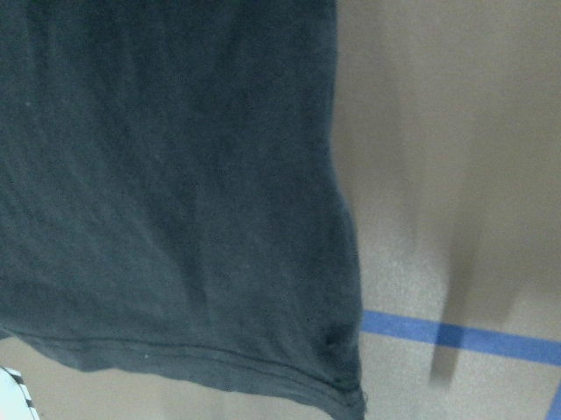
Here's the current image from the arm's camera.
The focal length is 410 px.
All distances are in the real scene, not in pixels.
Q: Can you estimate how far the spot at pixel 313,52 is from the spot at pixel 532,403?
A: About 0.143 meters
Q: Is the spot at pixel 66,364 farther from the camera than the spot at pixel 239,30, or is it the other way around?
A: The spot at pixel 66,364
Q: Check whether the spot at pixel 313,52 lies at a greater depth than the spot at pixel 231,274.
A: No
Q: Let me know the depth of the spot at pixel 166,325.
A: About 0.174 meters
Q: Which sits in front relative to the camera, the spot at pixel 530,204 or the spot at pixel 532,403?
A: The spot at pixel 530,204
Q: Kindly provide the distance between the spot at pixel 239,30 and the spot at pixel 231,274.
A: About 0.085 meters
